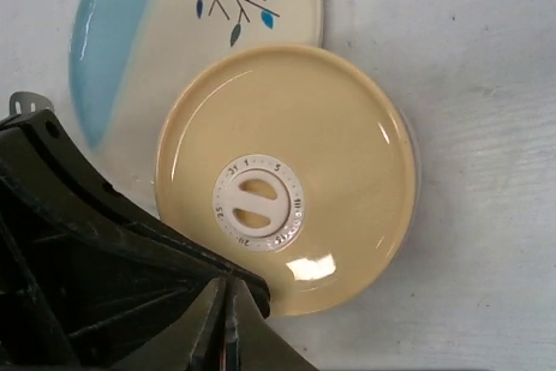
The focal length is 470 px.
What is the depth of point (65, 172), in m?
0.180
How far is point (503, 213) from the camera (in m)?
0.222
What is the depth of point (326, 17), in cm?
26.4
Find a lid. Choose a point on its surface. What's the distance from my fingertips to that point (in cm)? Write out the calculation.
Where the fingertips would meet: at (226, 290), depth ≈ 14.9 cm
Lid: at (287, 173), depth ≈ 19.9 cm
Forward = object depth − fingertip depth = 19.9 − 14.9 = 5.0 cm
Right of the fingertips ≈ 2.4 cm
Down from the fingertips ≈ -4.4 cm
Straight-line distance = √(forward² + right² + down²) = √(5.0² + 2.4² + (-4.4)²) = 7.1 cm
